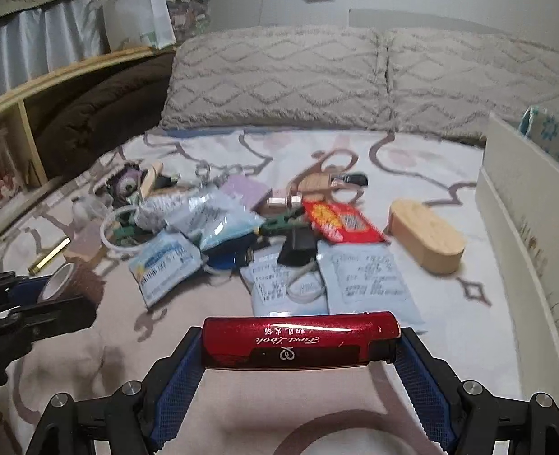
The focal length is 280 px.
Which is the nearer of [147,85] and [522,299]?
[522,299]

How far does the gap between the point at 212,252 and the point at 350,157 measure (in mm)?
273

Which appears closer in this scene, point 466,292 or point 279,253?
point 466,292

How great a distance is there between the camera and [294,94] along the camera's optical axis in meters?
0.657

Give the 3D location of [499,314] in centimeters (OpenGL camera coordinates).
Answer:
(17.0, -6.3, -15.9)

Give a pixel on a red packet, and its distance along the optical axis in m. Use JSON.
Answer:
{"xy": [342, 222], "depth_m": 0.252}

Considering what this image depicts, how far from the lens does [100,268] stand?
27.3 centimetres

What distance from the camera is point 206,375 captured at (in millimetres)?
154

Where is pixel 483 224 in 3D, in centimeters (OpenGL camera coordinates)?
(23.2, 1.0, -25.7)

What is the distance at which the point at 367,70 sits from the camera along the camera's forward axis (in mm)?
637

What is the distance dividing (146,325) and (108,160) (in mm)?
470

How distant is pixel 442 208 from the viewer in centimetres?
28.6

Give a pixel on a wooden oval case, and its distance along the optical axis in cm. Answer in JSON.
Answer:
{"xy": [427, 235], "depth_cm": 21.1}

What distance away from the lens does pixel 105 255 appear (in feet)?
0.965

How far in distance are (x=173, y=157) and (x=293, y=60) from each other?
41.9 centimetres

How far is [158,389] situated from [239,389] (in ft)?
0.295

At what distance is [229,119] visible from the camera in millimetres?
705

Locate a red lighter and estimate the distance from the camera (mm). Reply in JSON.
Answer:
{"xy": [299, 342], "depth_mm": 99}

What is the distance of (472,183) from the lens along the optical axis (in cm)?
33.0

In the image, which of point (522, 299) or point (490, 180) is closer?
point (522, 299)
